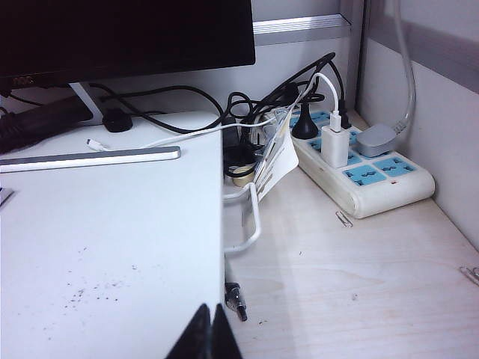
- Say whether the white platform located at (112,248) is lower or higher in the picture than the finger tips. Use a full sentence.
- The white platform located at (112,248) is higher in the picture.
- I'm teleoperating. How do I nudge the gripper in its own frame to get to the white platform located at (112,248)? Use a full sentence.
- The hand-frame displacement from the fingertips to the white platform located at (112,248) is 9.7 cm to the left, 10.7 cm down and 13.7 cm forward.
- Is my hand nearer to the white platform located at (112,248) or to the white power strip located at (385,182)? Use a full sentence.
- Between the white platform located at (112,248) and the white power strip located at (385,182), the end effector is closest to the white platform.
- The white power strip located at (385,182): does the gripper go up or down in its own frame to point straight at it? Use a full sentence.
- To aim directly at the white power strip located at (385,182), the end effector must shift, in its own frame, down.
